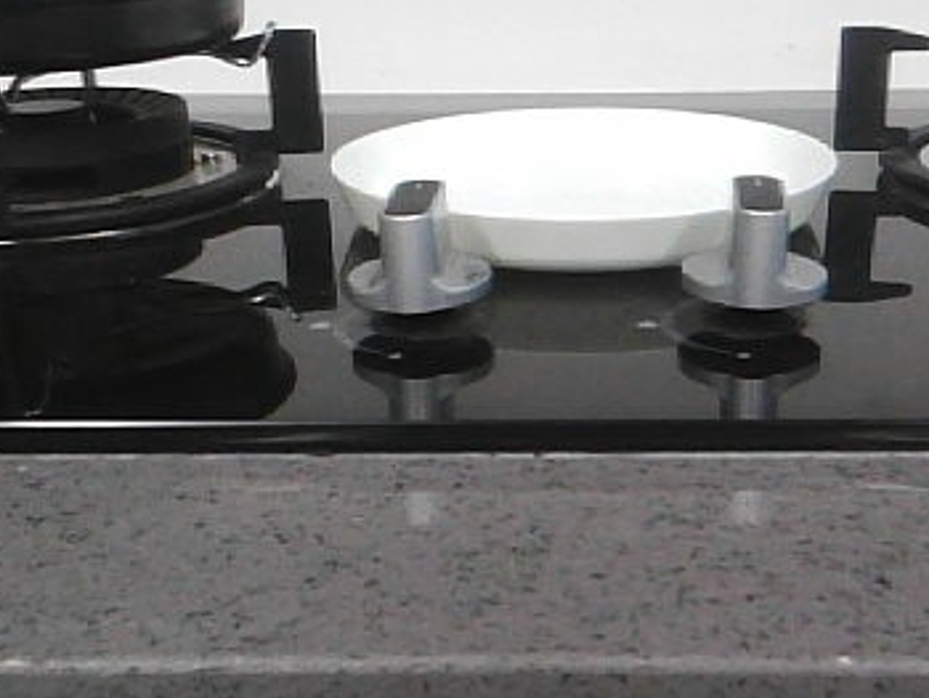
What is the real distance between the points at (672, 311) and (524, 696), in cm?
20.3
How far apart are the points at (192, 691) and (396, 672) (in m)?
0.037
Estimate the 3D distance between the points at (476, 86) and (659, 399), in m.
0.232
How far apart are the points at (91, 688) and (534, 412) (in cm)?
64.0
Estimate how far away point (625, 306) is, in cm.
41.1
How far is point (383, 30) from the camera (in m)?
0.776
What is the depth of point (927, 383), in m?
0.845
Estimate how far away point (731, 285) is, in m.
0.352
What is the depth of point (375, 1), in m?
0.771
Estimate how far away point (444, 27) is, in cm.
77.6
